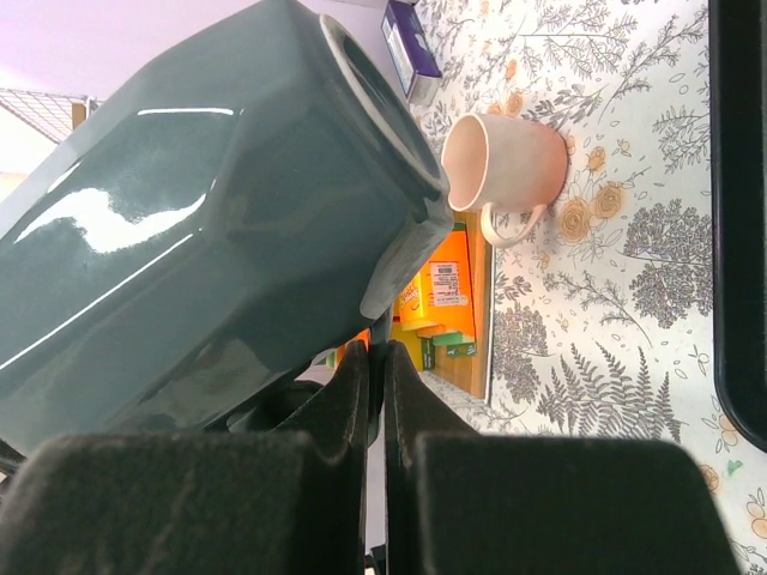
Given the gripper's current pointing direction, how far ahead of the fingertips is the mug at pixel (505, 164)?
25.6 cm
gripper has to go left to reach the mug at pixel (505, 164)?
No
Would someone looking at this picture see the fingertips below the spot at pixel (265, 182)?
Yes
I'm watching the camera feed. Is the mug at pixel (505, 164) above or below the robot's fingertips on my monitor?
Above
